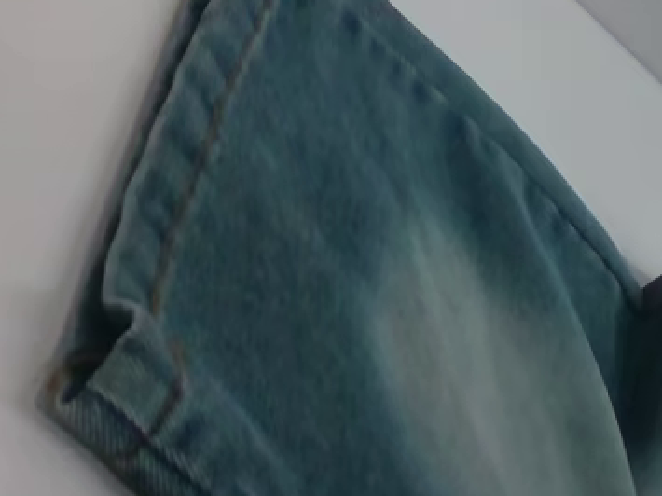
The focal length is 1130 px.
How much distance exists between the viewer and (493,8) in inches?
16.92

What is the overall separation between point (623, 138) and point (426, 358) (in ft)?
0.758

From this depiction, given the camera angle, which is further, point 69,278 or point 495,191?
point 495,191

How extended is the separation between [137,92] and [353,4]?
9.7cm

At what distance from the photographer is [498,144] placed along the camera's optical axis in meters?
0.373

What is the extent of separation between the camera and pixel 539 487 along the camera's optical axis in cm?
33.3

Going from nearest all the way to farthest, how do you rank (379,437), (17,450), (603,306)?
(17,450) → (379,437) → (603,306)

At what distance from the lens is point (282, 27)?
303 mm

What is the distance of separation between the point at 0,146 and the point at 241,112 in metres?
0.070

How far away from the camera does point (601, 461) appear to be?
35.4 cm

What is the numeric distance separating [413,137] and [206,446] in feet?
0.498

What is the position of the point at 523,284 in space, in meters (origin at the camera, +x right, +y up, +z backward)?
(0.061, -0.012, -0.359)

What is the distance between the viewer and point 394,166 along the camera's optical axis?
0.328m

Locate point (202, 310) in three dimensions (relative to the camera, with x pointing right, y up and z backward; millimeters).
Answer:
(-28, -14, -246)

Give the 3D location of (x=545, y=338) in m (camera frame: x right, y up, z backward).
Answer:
(0.068, -0.029, -0.358)

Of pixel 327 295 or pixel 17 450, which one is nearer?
pixel 17 450

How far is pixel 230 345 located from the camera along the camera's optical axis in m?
0.250

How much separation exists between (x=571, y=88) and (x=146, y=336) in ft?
0.986

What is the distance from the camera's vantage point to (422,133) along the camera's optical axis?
13.64 inches

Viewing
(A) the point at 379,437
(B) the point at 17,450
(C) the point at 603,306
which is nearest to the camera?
(B) the point at 17,450

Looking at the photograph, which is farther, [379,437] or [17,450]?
[379,437]

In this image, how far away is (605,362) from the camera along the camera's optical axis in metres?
0.399

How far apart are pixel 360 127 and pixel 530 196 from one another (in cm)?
8.6
